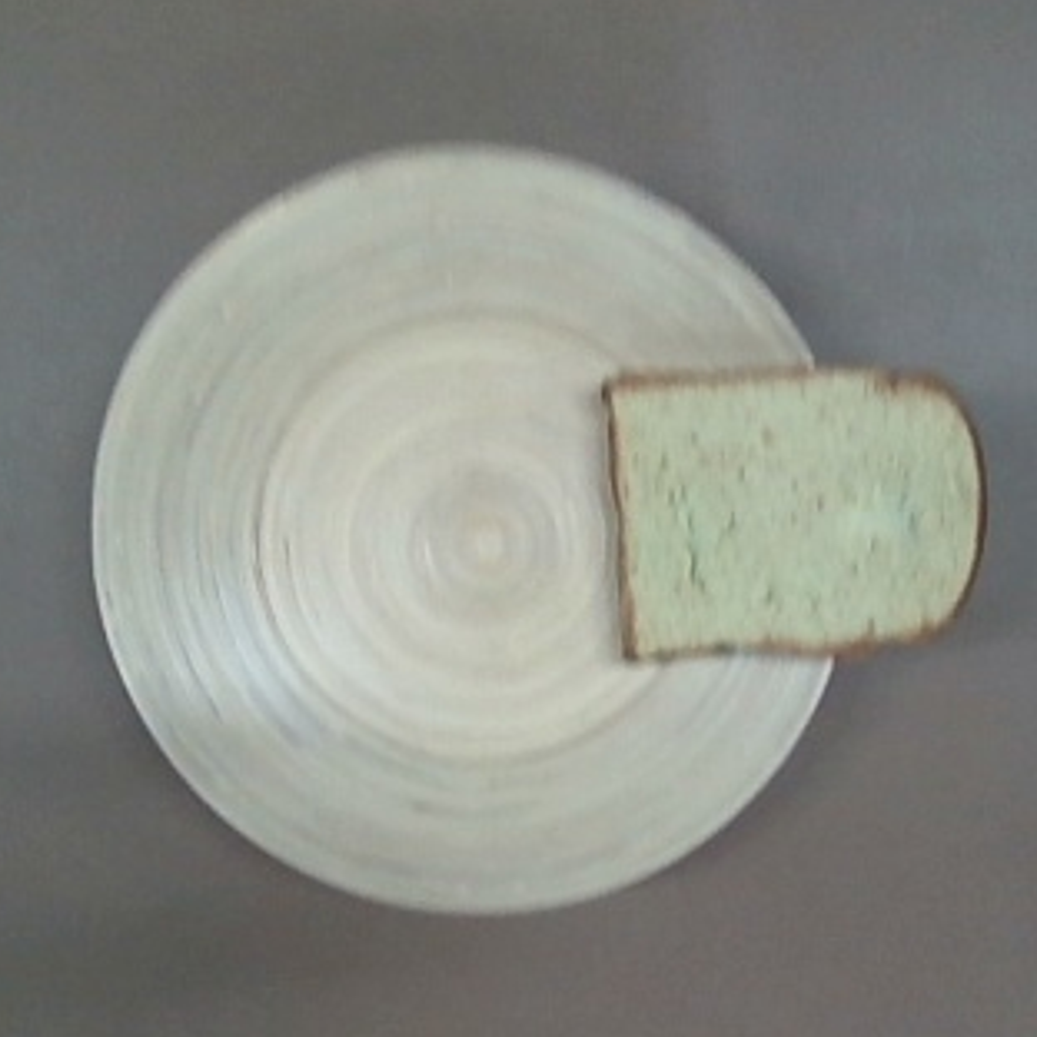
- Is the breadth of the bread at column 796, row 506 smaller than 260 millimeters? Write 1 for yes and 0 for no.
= 1
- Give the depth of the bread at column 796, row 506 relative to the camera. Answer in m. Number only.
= 0.491
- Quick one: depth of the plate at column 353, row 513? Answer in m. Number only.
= 0.535
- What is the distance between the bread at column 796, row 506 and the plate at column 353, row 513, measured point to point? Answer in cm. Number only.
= 18.2
